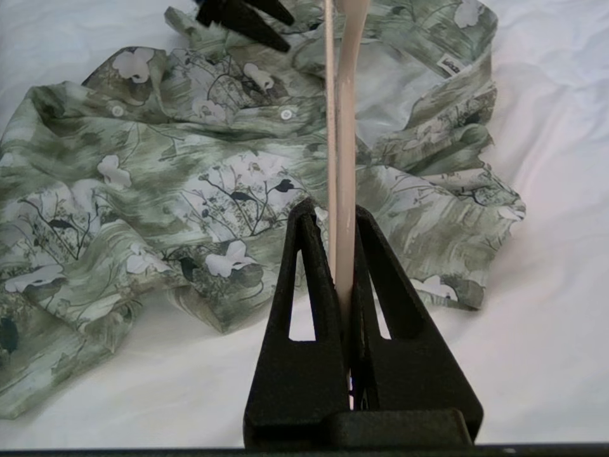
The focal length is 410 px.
[request] In this picture, how far from the camera is the spot at (60, 369)?
[reply] 32.6 cm
[request] In this picture, how far from the camera is the spot at (293, 160)?
[reply] 42.0 cm
[request] In this picture, how far from the camera is the spot at (52, 197)?
[reply] 39.2 cm
